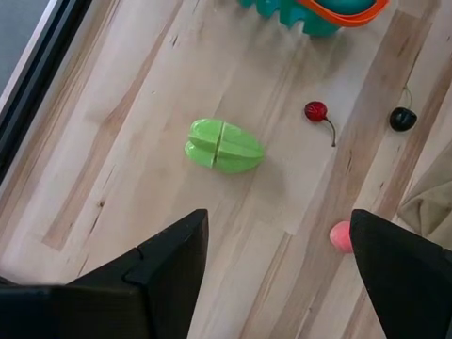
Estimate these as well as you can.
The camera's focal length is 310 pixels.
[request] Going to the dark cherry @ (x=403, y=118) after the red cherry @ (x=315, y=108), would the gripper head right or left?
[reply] right
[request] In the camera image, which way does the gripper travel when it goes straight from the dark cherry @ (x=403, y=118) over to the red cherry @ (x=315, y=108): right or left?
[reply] left
